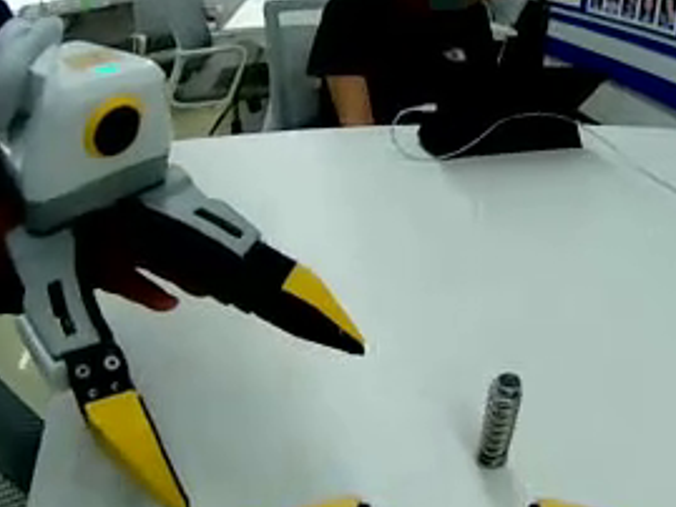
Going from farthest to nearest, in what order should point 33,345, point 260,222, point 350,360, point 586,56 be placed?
point 586,56 → point 260,222 → point 350,360 → point 33,345

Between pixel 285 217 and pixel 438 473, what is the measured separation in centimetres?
29.8

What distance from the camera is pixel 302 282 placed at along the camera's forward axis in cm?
24.0

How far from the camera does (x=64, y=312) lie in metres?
0.191

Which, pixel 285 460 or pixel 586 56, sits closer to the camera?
pixel 285 460

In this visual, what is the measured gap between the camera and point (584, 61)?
328.9cm

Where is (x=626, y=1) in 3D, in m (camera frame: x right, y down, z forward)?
(1.728, -1.617, 2.678)

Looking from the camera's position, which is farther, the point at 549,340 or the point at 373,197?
the point at 373,197

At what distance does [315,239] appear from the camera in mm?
452

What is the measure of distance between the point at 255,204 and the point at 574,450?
0.367 meters

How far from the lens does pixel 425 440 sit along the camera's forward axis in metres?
0.264

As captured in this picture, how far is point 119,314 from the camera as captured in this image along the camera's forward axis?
1.192 ft

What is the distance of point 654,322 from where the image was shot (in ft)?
1.097

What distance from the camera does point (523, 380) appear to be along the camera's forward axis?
0.297m

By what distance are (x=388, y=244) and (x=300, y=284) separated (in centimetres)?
21.1

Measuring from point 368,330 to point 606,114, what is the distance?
11.254 ft

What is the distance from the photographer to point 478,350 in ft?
1.060

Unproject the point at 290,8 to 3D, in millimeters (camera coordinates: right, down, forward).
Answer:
(-137, -588, 1190)

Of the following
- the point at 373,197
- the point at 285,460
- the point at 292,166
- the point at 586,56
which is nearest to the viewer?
the point at 285,460

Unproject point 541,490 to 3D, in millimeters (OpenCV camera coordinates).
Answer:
(95, 118, 228)

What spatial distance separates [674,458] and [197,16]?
252.5 centimetres

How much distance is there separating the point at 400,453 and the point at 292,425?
0.198 ft
